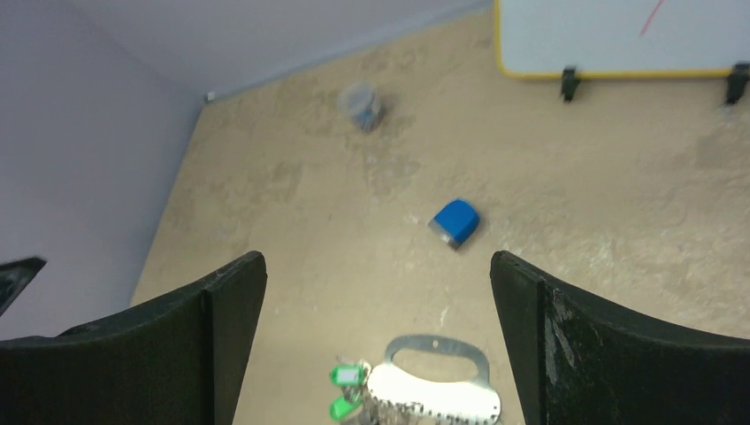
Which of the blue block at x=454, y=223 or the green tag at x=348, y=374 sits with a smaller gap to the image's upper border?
the blue block
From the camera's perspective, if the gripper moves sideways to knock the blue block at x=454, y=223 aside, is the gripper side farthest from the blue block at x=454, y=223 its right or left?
left
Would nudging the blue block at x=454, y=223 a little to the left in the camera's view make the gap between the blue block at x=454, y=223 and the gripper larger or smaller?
smaller
